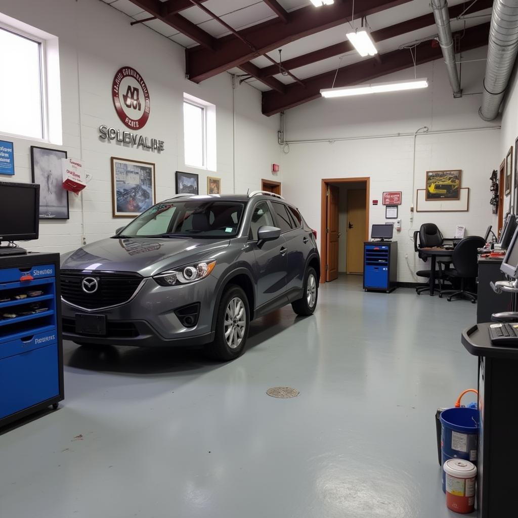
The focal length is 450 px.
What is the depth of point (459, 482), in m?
1.848
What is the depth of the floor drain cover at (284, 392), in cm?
317.2
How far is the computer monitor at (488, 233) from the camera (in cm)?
662.1
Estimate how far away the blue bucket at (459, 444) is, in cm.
195.0
